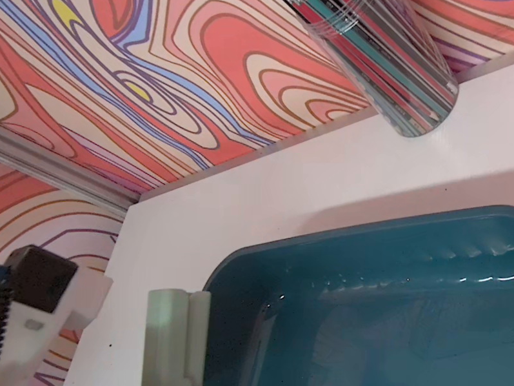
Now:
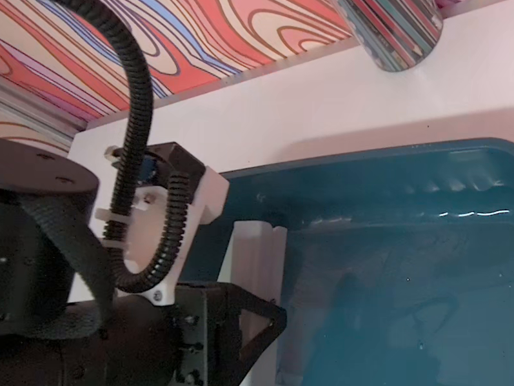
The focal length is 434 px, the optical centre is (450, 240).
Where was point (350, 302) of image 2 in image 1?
[372, 371]
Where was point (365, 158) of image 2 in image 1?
[381, 229]
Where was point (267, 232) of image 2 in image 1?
moved
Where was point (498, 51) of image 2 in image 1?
[513, 112]
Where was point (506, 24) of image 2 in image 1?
out of view
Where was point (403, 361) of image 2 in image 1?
out of view
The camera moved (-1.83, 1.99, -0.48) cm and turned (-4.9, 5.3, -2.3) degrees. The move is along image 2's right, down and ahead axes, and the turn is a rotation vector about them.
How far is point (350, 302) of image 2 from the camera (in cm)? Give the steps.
In image 1: (372, 371)
Lens distortion: small, but non-square pixels can throw off triangulation
Estimated depth ~ 38.0 cm
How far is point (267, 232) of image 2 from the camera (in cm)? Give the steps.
In image 1: it moved, so can't triangulate
Estimated depth ~ 36.2 cm
